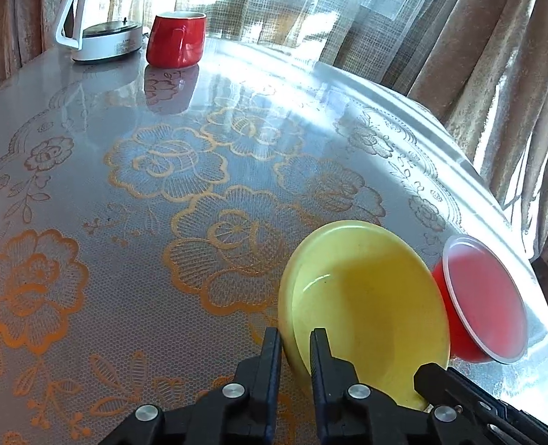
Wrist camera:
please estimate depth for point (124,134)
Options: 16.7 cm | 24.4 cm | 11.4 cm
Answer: 24.4 cm
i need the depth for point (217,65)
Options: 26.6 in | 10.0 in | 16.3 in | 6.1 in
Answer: 16.3 in
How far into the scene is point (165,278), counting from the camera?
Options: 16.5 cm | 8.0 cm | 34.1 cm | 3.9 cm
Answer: 16.5 cm
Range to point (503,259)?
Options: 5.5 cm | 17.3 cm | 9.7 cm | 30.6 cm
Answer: 30.6 cm
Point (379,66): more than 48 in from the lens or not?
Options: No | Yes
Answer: No
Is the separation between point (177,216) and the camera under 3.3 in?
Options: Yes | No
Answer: No
